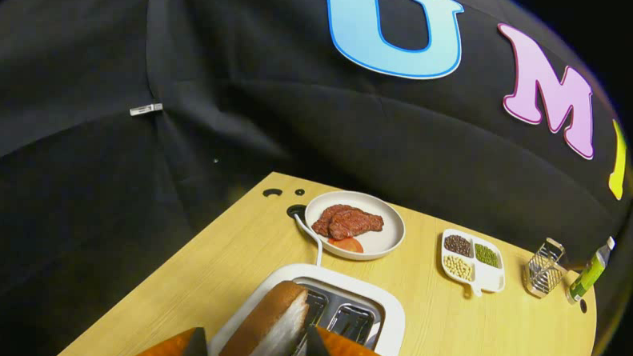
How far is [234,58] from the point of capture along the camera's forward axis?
0.609m

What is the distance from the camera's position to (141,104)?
1.877ft

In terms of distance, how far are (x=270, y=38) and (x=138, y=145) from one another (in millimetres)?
473

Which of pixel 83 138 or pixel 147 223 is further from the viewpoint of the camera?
pixel 147 223

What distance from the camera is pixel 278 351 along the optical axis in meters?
0.111

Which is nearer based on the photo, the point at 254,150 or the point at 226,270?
the point at 226,270

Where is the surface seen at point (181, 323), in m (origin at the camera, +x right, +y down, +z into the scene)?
(-0.181, 0.226, 0.271)

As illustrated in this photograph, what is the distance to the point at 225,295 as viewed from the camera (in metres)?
0.334

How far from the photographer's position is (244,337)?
0.093 metres

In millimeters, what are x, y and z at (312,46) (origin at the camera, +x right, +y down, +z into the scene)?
(10, -363, 551)

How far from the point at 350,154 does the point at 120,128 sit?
592mm

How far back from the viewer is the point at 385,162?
0.636m

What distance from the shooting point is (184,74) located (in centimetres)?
61.8

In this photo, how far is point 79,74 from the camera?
37.4 centimetres

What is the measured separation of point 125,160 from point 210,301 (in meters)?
0.500

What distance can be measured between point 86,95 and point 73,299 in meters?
0.614

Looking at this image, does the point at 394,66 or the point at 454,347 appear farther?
the point at 394,66

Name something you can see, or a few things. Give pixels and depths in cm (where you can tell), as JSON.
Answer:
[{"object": "wooden table", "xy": [190, 282], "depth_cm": 34.6}, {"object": "wire rack", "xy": [544, 266]}, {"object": "white plate", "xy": [394, 238], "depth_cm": 49.1}, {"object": "white toaster", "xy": [391, 317], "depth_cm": 16.5}, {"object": "green bottle", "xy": [590, 275]}]
